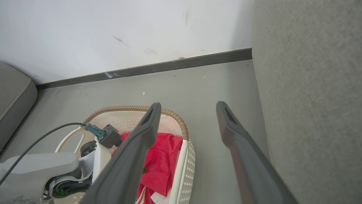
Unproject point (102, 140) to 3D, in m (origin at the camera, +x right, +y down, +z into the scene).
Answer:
(-0.140, 0.072, 0.251)

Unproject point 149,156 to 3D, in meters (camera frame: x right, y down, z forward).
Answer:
(-0.082, 0.147, 0.367)

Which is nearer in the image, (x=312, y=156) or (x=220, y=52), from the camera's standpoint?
(x=312, y=156)

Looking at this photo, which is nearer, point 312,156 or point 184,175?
point 312,156

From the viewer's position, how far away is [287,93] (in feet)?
0.448

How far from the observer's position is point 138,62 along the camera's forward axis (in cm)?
57.8

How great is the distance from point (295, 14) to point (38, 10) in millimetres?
687

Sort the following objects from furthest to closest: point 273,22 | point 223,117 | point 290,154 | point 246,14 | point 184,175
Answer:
point 246,14
point 184,175
point 273,22
point 290,154
point 223,117

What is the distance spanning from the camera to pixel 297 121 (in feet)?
0.394

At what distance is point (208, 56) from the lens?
19.35 inches

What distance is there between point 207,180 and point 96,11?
0.557m

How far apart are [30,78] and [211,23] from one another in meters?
1.092

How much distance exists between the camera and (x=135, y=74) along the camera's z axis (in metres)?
0.643

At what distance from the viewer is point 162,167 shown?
0.328 metres

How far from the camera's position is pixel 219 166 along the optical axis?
13.19 inches

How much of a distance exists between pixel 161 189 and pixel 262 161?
0.308 meters

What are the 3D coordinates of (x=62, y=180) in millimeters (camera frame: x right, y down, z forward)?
(-182, 124, 209)

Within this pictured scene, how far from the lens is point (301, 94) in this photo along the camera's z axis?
0.114 meters

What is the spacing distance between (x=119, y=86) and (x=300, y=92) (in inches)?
25.86

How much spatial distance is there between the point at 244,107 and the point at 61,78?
955mm

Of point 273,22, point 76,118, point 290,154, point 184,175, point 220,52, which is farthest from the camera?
point 76,118

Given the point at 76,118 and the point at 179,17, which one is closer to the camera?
the point at 179,17

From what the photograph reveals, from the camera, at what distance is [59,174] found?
207 millimetres
